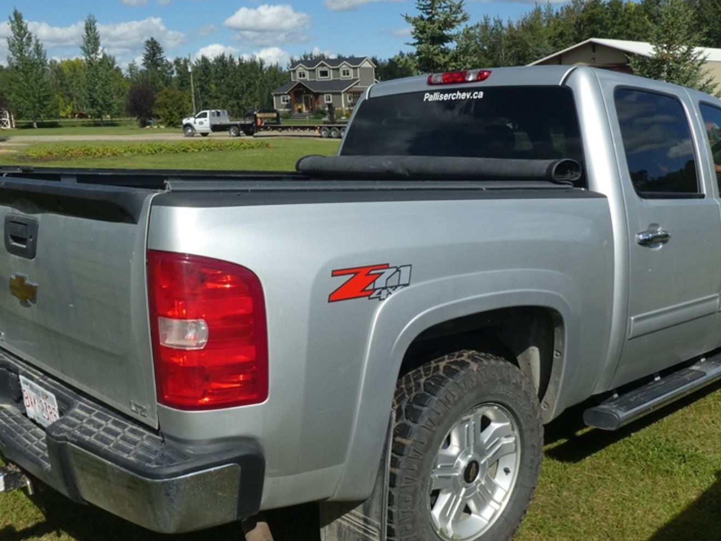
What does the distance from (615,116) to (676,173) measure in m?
0.59

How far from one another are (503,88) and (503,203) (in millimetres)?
1130

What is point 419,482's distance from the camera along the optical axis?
9.13ft

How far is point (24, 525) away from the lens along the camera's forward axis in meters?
3.70

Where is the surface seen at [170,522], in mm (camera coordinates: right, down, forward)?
(-539, 719, 2301)

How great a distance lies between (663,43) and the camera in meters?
23.8

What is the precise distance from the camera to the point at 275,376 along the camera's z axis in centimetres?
235

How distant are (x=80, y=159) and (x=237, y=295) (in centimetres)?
3122

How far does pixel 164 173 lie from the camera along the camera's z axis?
4104 millimetres

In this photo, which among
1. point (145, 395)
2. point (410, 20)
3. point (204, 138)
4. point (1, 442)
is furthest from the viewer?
point (204, 138)

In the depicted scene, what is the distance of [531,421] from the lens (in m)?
3.21

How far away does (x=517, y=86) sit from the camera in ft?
12.7

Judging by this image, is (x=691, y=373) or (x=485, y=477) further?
(x=691, y=373)

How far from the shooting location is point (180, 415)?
233 cm

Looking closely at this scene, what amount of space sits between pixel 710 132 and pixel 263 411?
10.7 ft

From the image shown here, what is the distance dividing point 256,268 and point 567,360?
1612mm

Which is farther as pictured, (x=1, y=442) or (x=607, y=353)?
(x=607, y=353)

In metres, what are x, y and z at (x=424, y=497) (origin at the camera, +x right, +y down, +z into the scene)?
(0.23, 0.81, 2.83)

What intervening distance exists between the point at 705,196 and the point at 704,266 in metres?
0.38

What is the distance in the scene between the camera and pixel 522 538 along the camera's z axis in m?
3.41

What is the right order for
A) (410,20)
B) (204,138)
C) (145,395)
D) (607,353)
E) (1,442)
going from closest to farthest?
(145,395) < (1,442) < (607,353) < (410,20) < (204,138)

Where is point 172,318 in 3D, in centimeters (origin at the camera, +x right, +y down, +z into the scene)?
(-52, 14, 229)

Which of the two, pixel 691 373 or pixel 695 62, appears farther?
pixel 695 62
